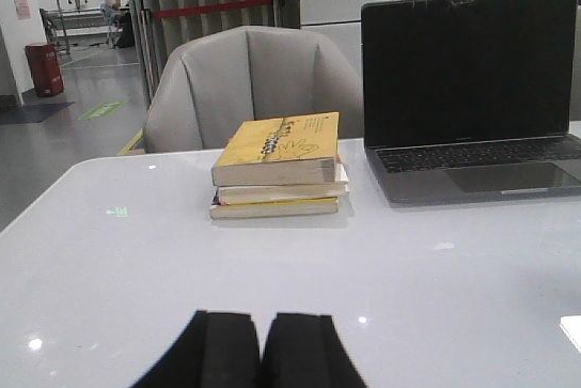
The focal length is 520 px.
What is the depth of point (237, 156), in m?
0.641
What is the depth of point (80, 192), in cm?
75.9
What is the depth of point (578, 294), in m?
0.431
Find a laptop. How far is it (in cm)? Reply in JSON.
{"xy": [468, 77], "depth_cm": 77.1}
